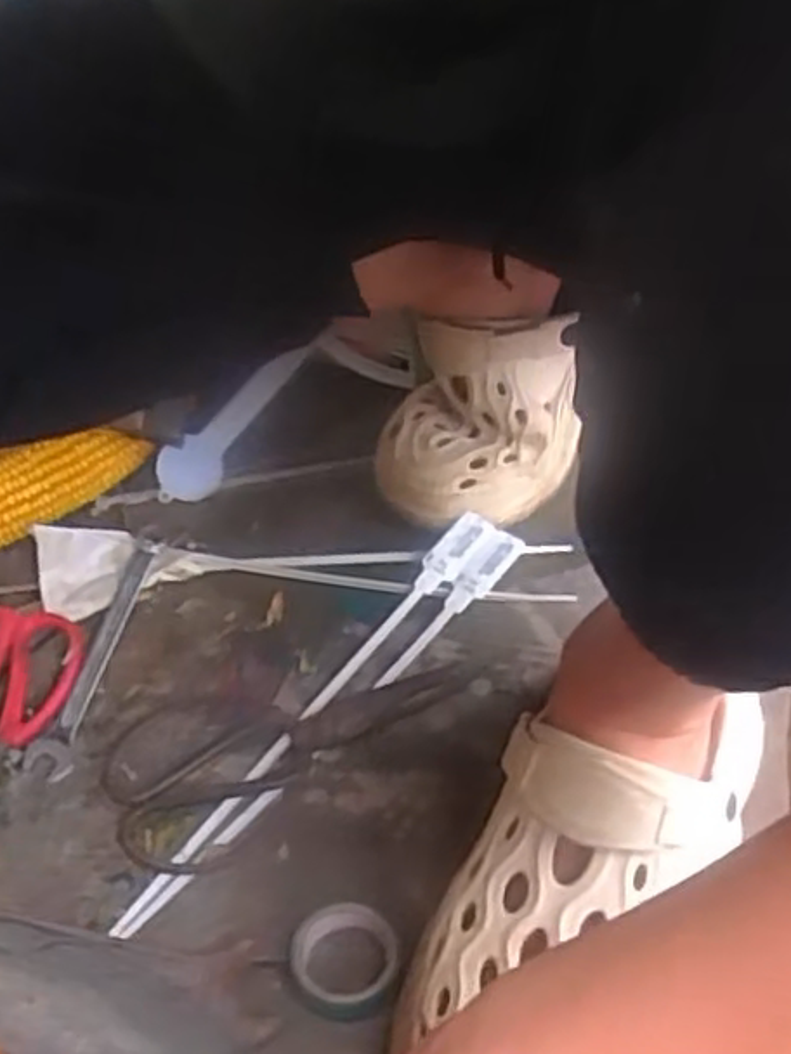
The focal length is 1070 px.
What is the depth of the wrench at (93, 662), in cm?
60.3
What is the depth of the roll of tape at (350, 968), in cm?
47.7
